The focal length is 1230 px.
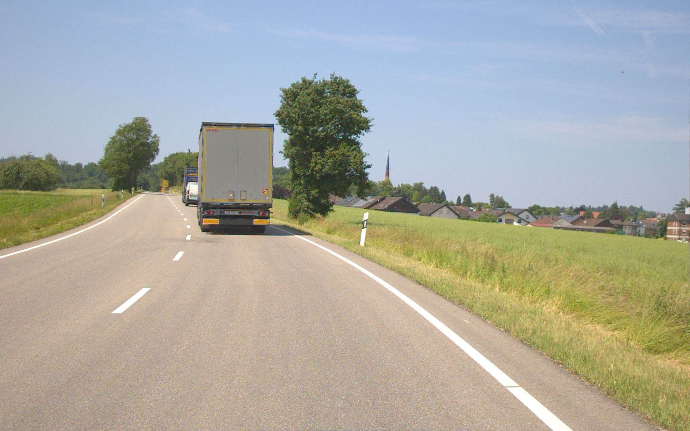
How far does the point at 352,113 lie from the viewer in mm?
77437

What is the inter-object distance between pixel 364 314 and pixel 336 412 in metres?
6.97

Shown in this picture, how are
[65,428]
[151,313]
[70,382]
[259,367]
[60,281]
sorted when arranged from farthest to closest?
[60,281]
[151,313]
[259,367]
[70,382]
[65,428]

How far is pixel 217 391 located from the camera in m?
9.44

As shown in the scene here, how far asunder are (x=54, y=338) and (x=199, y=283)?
771cm

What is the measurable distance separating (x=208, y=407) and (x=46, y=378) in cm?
196

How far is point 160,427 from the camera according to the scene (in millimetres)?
8000

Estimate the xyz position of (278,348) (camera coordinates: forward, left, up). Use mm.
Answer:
(12194, 638, -1348)

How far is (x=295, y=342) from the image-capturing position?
41.3ft

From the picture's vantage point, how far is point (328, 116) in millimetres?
77346

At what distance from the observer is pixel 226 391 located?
9.40 metres

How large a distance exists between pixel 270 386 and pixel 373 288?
32.9ft

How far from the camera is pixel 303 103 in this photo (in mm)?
78363

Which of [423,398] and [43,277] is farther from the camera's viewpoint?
[43,277]

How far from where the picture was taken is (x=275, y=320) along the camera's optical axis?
14.7 meters

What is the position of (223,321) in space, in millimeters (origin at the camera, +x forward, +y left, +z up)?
(14584, 1409, -1300)

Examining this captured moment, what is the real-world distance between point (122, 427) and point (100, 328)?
5885 mm

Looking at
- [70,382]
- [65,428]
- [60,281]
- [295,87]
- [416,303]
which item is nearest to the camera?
[65,428]

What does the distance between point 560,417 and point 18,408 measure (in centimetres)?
381

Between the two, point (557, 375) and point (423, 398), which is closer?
point (423, 398)

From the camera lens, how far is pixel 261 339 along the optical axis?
501 inches

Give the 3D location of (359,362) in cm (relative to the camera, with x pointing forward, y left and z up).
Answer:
(1130, -15, -139)

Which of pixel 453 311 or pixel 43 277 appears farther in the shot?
pixel 43 277
